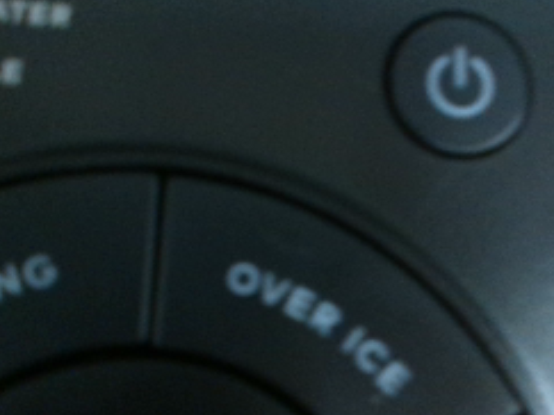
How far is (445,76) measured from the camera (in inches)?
2.23

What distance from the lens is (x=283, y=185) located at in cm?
5.4

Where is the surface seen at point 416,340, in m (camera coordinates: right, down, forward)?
(0.011, 0.010, 0.053)

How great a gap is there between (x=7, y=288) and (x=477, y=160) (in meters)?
0.04

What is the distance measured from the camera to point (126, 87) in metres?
0.05

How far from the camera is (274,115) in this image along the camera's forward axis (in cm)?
5.5

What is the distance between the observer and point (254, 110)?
0.06 meters

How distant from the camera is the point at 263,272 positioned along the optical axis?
5.3 centimetres

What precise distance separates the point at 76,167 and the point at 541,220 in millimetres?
37

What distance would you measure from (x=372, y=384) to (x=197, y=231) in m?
0.02

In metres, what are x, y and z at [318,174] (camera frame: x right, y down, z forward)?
(0.003, -0.003, 0.055)

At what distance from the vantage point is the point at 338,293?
53mm

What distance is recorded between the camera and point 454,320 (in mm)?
54

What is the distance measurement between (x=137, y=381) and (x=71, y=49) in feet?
0.08

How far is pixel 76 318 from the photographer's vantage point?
0.05 metres

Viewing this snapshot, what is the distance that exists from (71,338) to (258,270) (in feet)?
0.05

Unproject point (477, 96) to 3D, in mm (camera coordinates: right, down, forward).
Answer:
(16, -9, 57)
